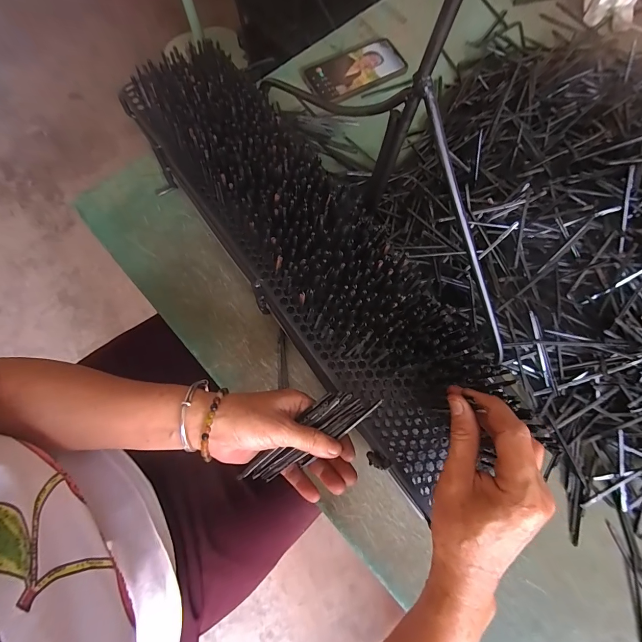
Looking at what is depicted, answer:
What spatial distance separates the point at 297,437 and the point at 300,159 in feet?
0.913

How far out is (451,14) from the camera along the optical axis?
0.183 meters

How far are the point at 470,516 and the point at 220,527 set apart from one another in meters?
0.297

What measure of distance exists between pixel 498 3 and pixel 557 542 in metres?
0.853

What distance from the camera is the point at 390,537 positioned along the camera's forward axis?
34.5 cm

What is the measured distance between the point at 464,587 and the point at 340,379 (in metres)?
0.174

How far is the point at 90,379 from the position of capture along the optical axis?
0.285 metres

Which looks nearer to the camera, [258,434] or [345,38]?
[258,434]

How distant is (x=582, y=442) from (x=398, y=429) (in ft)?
0.769

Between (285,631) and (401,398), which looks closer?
(401,398)

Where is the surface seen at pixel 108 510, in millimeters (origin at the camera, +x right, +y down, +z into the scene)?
(-202, 180, 302)

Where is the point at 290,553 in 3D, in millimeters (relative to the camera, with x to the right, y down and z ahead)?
(-85, 642, 873)

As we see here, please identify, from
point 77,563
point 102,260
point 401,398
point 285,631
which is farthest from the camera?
point 102,260

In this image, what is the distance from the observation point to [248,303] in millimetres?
414

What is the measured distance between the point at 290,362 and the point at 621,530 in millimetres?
419

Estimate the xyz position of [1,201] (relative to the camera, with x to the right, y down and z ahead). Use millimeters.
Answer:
(-1179, -440, 1171)

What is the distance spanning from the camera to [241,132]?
1.125ft

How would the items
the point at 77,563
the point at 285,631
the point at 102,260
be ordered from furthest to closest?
1. the point at 102,260
2. the point at 285,631
3. the point at 77,563

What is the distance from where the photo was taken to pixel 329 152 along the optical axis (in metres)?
0.482

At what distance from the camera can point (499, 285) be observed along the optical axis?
0.385 m

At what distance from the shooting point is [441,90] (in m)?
0.521

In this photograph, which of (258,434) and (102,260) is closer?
(258,434)

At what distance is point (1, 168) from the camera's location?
3.937 feet
